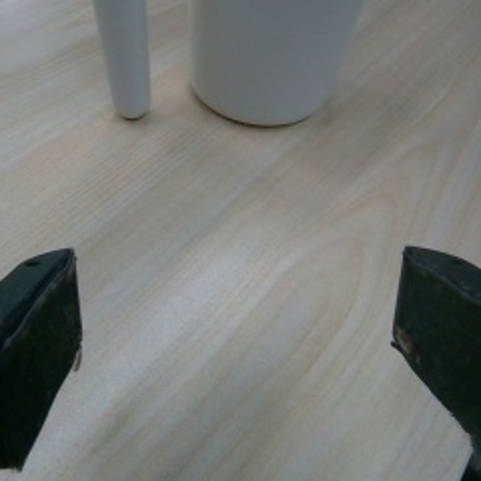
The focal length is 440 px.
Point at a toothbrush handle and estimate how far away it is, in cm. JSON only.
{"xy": [125, 87], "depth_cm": 18.5}
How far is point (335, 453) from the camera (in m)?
0.12
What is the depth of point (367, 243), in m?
0.17
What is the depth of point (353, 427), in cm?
12.8
